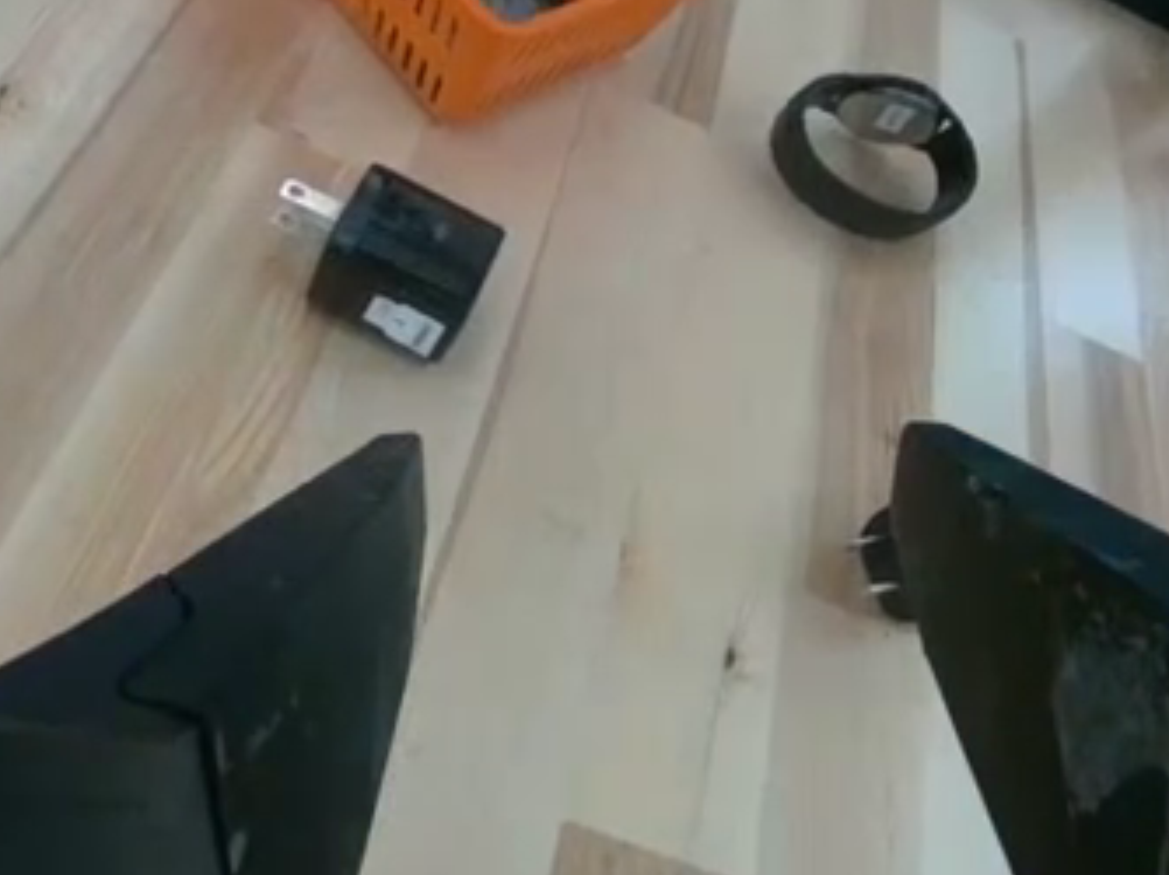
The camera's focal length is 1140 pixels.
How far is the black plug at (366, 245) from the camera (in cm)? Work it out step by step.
True span ≈ 5.4 cm
Opposite edges: (281, 202), (475, 300)
Apparent span = √((475 − 281)² + (300 − 202)²) = 217 px
Depth = focal length × true span ÷ apparent span = 1140 × 5.4 ÷ 217 = 28.4 cm
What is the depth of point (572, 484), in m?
0.290
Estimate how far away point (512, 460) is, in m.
0.287
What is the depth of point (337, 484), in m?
0.091
